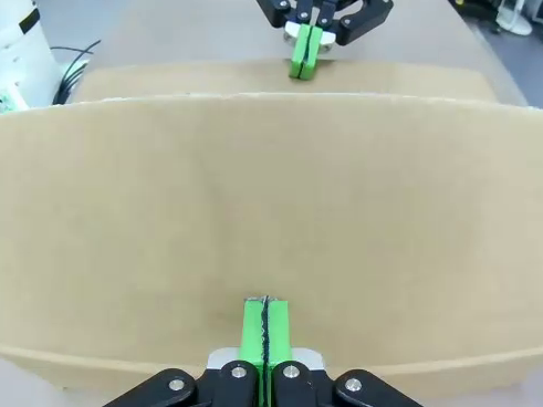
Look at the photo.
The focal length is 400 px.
| the spot at pixel (149, 381) or the spot at pixel (497, 210) farther away | the spot at pixel (497, 210) |
| depth at the spot at pixel (187, 379) | 9.5 centimetres |
| deeper of the spot at pixel (27, 387) and the spot at pixel (75, 269) | the spot at pixel (27, 387) |
| camera range to the spot at pixel (342, 281) | 13.8 centimetres |
| depth of the spot at pixel (212, 190) | 12.4 centimetres |
| the spot at pixel (497, 210) to the spot at pixel (27, 387) straight line | 33.0 centimetres |
| dist the spot at pixel (342, 281) to the spot at pixel (187, 379) | 6.6 centimetres |
